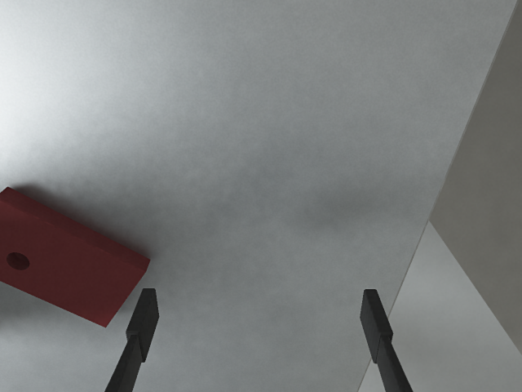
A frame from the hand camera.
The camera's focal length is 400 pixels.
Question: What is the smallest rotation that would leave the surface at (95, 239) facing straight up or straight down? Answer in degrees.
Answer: 90°.

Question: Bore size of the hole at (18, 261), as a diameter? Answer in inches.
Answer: 0.4 inches.

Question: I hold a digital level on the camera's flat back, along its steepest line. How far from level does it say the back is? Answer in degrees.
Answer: 29°.

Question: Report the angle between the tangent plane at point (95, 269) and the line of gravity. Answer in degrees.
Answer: 90°.

